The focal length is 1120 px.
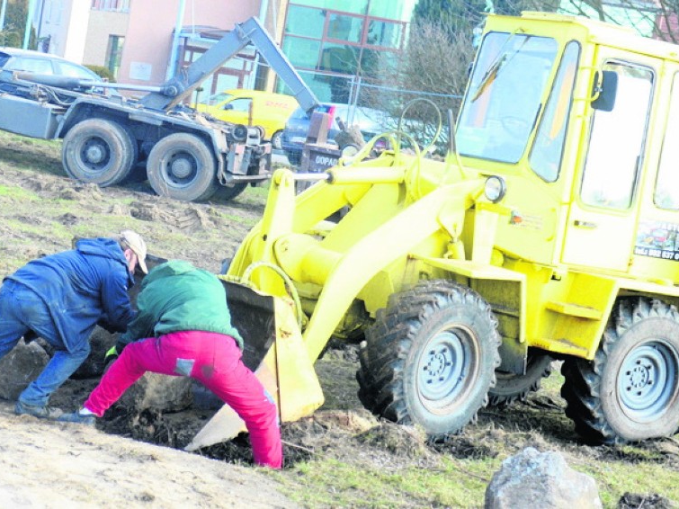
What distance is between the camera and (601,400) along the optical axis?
7940 millimetres

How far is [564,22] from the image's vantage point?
25.4 ft

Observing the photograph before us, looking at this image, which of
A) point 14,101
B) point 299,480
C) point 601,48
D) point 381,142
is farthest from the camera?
point 381,142

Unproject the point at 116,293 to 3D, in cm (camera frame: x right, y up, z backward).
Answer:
(-136, -24, -681)

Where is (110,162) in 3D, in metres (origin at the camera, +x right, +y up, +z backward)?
(-3.61, 1.45, -17.53)

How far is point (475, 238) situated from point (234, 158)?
10232mm

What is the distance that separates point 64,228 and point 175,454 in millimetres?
7804

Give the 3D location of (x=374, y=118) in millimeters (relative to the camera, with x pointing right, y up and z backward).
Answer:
(814, 3161, -25895)

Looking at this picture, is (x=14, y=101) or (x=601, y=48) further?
(x=14, y=101)

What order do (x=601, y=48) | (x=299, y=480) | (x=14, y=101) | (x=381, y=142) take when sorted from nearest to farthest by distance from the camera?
(x=299, y=480) < (x=601, y=48) < (x=14, y=101) < (x=381, y=142)

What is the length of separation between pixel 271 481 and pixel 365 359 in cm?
126

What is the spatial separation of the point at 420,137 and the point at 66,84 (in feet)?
22.2

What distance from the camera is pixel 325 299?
6.99 m

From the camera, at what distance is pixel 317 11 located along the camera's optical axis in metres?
37.7

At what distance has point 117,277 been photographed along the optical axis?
6.81m

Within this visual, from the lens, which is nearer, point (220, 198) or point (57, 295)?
point (57, 295)

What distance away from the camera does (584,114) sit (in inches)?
303

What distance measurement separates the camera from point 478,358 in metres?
7.40

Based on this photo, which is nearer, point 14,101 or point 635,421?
point 635,421

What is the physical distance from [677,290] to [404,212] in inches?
84.6

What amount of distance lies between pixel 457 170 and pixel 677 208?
1.76m

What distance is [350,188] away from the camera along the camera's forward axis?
8.23m

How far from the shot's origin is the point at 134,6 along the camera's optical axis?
1597 inches
